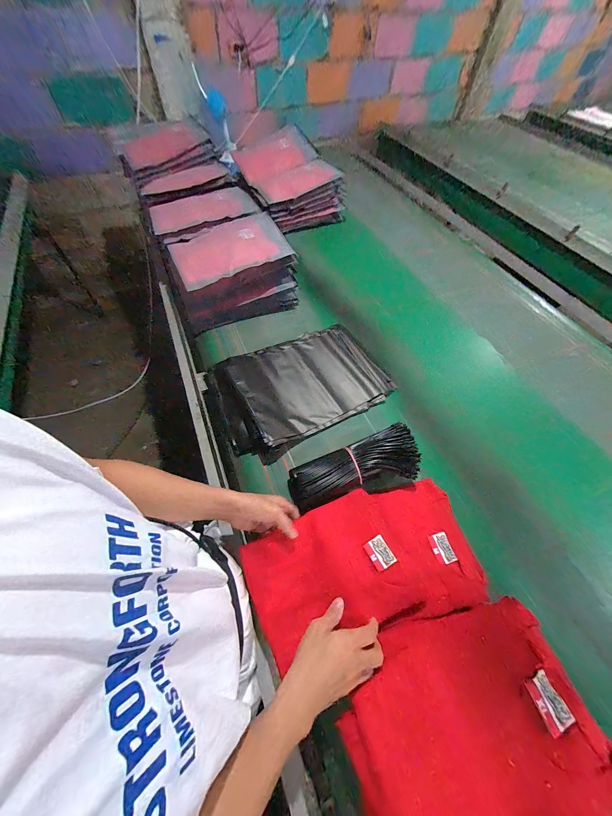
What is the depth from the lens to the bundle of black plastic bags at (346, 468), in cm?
55.9
